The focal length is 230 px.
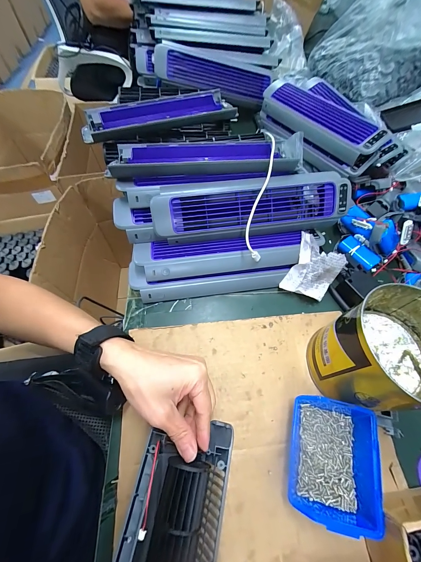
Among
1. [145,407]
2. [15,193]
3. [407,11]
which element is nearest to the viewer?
[145,407]

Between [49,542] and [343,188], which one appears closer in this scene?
[49,542]

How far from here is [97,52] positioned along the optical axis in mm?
844

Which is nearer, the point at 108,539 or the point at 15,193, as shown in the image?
the point at 108,539

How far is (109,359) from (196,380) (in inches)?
3.51

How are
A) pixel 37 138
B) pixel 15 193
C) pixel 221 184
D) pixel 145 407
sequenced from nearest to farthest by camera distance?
pixel 145 407
pixel 221 184
pixel 15 193
pixel 37 138

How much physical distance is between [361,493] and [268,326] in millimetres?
207

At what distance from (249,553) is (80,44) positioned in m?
1.33

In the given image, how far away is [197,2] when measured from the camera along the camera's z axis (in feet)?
1.68

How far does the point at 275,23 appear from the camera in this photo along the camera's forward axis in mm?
596

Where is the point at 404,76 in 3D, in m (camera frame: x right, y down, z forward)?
(0.443, -0.462, 0.536)

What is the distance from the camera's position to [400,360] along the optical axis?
0.27 metres

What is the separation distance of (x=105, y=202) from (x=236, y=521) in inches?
35.80

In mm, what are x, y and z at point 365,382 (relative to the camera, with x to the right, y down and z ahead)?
(173, 114, 248)

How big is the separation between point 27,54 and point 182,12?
1902 millimetres

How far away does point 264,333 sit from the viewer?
339 mm

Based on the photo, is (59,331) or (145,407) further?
(59,331)

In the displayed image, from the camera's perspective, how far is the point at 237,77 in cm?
54.6

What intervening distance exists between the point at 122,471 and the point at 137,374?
0.13m

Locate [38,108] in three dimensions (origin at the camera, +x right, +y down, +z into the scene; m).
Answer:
(-0.731, -0.730, 1.049)

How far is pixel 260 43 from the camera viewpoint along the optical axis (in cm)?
57.2

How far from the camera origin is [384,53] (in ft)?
1.68

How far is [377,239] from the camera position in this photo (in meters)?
0.38
